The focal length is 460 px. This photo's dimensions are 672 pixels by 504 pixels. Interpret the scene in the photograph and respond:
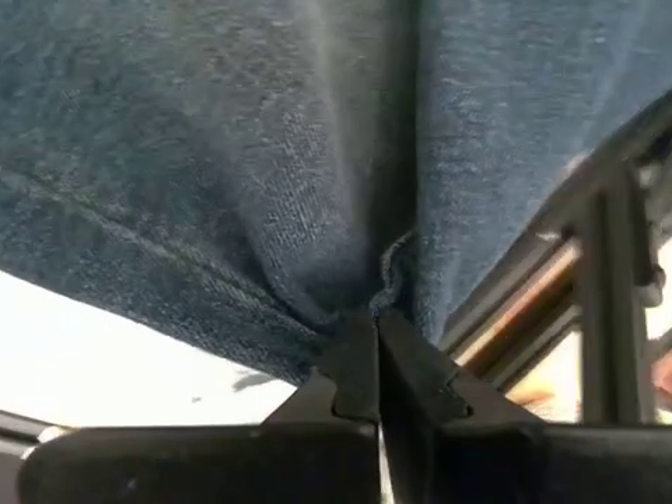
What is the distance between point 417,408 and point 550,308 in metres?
0.20

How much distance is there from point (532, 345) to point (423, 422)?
21.1cm

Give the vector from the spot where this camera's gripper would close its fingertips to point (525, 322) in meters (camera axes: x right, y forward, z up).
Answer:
(0.091, 0.129, -0.018)

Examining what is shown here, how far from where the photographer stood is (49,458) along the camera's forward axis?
35 mm

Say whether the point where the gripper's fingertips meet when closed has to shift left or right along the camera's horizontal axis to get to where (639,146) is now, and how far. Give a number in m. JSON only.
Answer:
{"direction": "right", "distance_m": 0.124}

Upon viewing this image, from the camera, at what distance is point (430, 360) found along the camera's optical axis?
3.00 inches

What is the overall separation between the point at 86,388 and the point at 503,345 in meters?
0.20

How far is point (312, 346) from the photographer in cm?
13.4

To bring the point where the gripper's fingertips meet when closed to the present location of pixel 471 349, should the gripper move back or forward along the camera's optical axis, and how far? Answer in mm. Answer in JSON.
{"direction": "forward", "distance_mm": 127}

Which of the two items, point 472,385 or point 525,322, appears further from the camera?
point 525,322

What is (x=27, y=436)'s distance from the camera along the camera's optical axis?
178 mm

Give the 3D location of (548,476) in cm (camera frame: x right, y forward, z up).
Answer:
(1.7, 3.6, -1.8)

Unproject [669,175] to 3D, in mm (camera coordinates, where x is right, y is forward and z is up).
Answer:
(157, 214, 36)

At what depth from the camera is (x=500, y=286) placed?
218 millimetres

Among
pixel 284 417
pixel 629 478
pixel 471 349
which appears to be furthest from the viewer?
pixel 471 349

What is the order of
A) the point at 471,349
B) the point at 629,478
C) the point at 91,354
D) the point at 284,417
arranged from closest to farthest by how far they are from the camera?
the point at 629,478, the point at 284,417, the point at 91,354, the point at 471,349

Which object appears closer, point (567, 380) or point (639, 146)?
point (639, 146)

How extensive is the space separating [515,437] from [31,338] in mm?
170

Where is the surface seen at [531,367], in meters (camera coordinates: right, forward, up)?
(0.113, 0.263, -0.067)

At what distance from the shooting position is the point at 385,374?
0.284 feet

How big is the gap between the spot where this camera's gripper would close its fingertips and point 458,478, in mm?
56

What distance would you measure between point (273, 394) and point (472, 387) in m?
0.15

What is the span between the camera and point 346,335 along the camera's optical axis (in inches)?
3.45

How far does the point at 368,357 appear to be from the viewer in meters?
0.08

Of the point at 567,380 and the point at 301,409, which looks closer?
the point at 301,409

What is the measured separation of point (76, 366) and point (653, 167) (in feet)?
0.85

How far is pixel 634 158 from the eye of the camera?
200 millimetres
